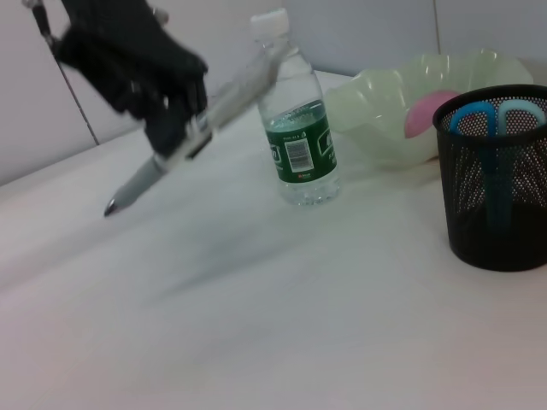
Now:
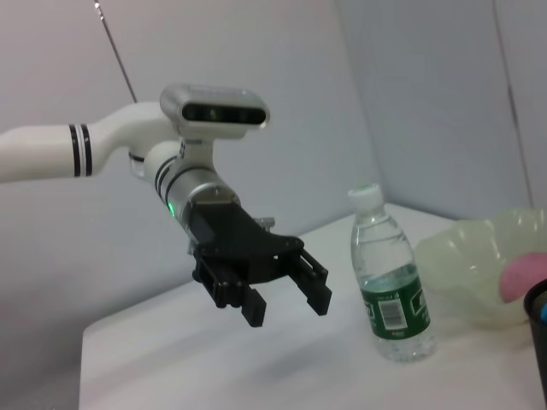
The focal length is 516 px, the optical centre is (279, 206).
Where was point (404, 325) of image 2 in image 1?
[311, 166]
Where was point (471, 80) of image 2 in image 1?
out of view
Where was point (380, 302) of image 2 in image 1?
[287, 143]
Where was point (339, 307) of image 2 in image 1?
[245, 163]
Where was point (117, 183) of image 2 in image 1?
out of view
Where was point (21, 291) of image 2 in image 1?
out of view
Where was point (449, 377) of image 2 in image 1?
[353, 214]
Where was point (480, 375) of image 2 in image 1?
[383, 209]
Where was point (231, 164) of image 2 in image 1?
hidden
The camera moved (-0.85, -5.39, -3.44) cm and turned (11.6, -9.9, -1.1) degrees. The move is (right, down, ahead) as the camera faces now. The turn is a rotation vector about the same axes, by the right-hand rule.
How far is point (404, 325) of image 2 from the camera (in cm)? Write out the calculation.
In image 1: (311, 166)
Lens distortion: small
Without the rotation = (311, 166) rotated by (-11.6, 9.9, 1.1) degrees = (403, 273)
Shift in y = 273 - 325 = -52 px
Pixels from centre = 273 - 206 = 67 px
Depth = (focal length * move down - pixels from centre * move ahead) / shift = (516 * (-5.39) - 67 * (-3.44)) / (-52) = (-2781.24 - (-230.48)) / (-52) = -2550.76 / (-52) = 49.1 cm
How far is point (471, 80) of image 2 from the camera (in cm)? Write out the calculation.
In image 1: out of view, so can't triangulate
Depth ≈ 69.7 cm
